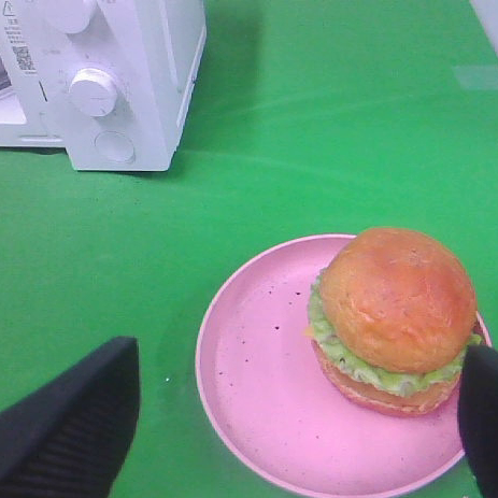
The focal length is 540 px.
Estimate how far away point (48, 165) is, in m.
0.55
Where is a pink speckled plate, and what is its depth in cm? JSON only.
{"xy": [267, 398], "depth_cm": 37.5}
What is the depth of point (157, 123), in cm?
48.7
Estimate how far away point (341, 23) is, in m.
0.77
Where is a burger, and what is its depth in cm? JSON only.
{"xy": [396, 318], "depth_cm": 31.6}
